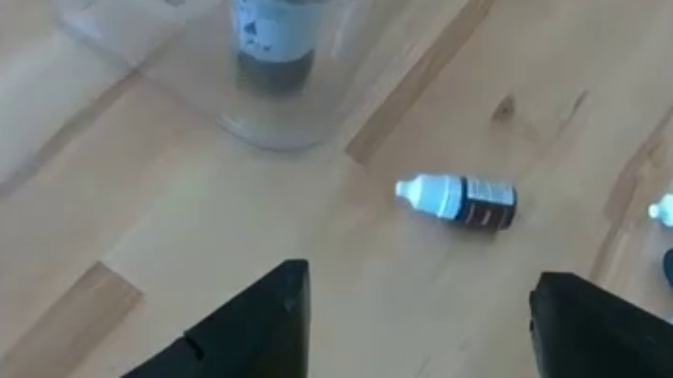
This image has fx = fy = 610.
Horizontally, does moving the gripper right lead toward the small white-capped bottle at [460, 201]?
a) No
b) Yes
b
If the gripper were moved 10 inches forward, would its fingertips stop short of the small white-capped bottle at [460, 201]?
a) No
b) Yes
a
